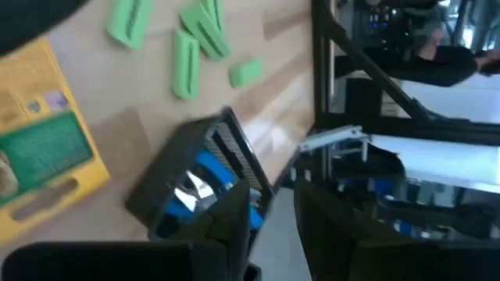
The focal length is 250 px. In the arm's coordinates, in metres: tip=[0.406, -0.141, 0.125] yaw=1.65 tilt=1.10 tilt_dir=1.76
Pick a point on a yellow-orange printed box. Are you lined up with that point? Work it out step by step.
Yellow-orange printed box: pixel (43, 152)
Where the gripper would land if it went straight down: (97, 151)
Offset right in the picture ≈ -0.029 m
Offset up in the picture ≈ 0.006 m
Picture right, in the arm's axes = (cos(yaw), sin(yaw)) = (cos(1.65), sin(1.65)) = (-0.079, 0.997)
Picture up, in the arm's axes = (-sin(yaw), cos(yaw)) = (-0.997, -0.079)
Move = offset right × picture right + offset up × picture up = -0.029 × (-0.079, 0.997) + 0.006 × (-0.997, -0.079) = (-0.004, -0.029) m
New position = tip + move = (0.406, -0.141) + (-0.004, -0.029) = (0.402, -0.170) m
Distance to move = √((-0.004)² + (-0.029)²) = 0.029 m
Lined up (within 0.02 m)? 0.029 ≥ 0.02, so no
